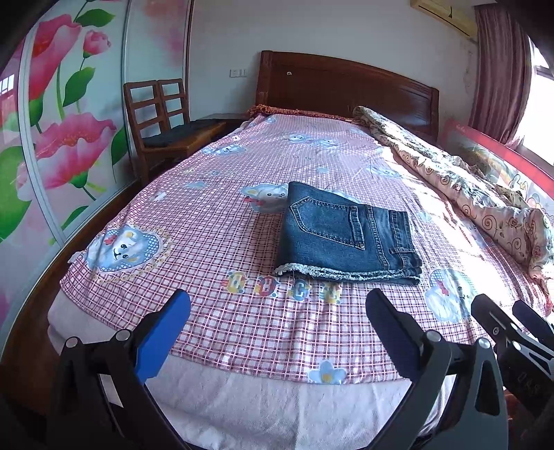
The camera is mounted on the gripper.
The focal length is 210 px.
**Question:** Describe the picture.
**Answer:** Robot grippers with blue pads face a bed with a pink checked sheet, on which a folded denim garment lies, with a wooden chair and floral panels to the left.

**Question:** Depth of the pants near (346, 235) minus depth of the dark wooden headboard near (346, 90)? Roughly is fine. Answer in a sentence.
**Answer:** My estimate is -1180 mm.

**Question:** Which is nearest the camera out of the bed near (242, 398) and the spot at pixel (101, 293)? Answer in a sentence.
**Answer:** Pretty sure it's the bed near (242, 398).

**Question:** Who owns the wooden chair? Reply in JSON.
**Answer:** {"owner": null, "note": "can't tell from the photo"}

